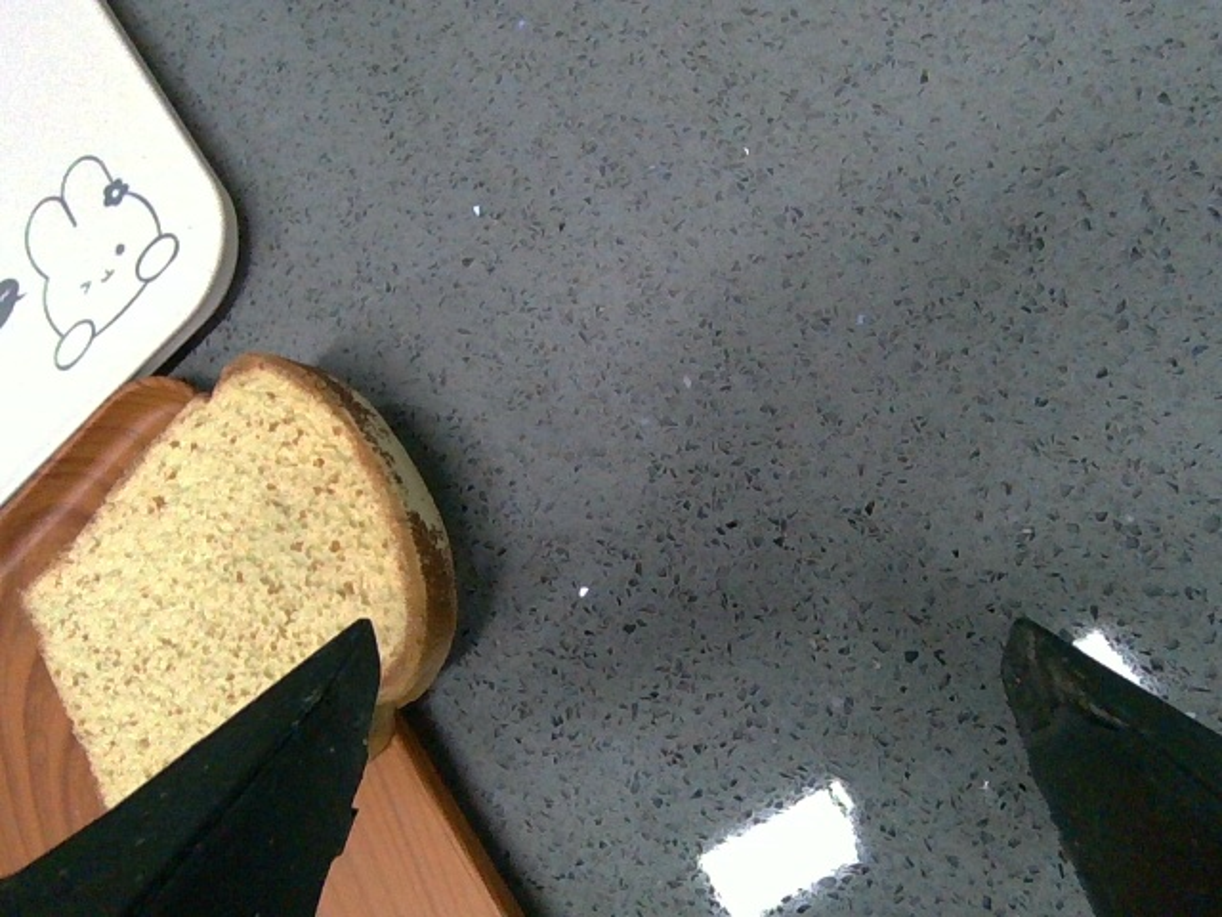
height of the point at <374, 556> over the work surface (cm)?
3.6 cm
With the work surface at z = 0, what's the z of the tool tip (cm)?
9.0 cm
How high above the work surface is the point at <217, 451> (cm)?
3.6 cm
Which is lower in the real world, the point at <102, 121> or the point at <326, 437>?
the point at <102, 121>
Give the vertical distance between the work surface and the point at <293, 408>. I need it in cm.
3.7 cm
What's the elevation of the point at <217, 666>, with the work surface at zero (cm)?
3.1 cm
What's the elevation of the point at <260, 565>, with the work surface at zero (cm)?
3.4 cm
